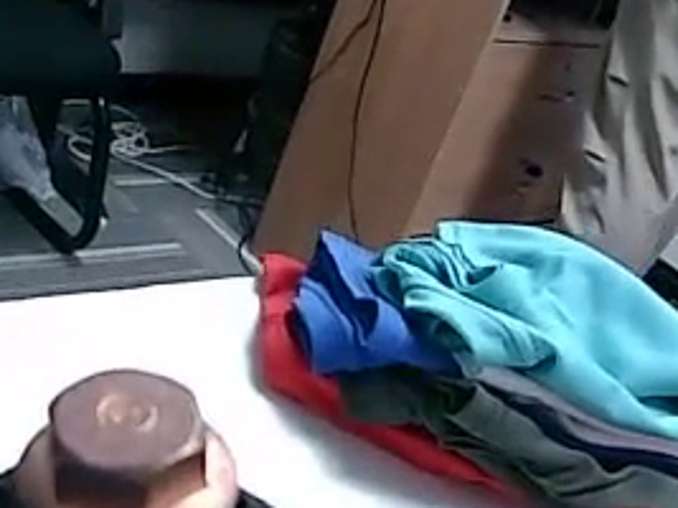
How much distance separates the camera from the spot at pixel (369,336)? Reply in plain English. Roughly 20.5 inches.
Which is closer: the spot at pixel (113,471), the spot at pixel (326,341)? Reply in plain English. the spot at pixel (113,471)
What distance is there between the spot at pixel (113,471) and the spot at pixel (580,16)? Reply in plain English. About 86.8 inches apart.
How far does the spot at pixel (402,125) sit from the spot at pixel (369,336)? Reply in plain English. Roughly 62.6 inches.
